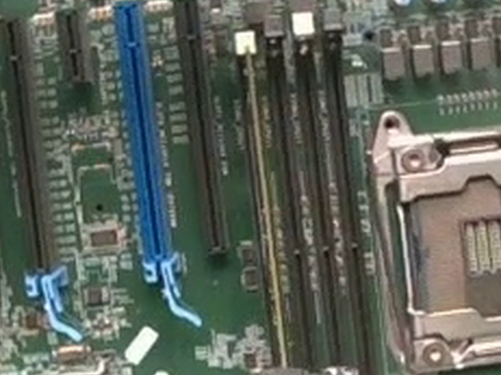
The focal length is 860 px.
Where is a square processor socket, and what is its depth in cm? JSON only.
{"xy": [484, 207], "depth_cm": 30.8}
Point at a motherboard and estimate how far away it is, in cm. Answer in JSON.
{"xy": [257, 118], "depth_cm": 27.7}
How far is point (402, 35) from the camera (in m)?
0.308
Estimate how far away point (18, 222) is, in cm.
30.7
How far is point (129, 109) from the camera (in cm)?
30.0
